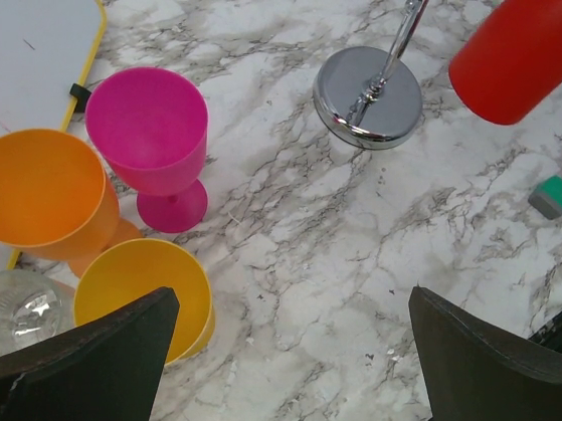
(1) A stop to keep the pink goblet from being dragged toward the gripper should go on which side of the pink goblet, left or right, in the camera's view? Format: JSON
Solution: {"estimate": "right"}
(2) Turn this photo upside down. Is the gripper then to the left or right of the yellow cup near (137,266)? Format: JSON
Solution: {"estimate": "left"}
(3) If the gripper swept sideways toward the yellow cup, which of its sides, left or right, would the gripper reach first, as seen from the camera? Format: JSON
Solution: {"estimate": "right"}
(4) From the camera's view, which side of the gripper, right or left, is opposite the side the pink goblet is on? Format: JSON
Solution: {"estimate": "right"}
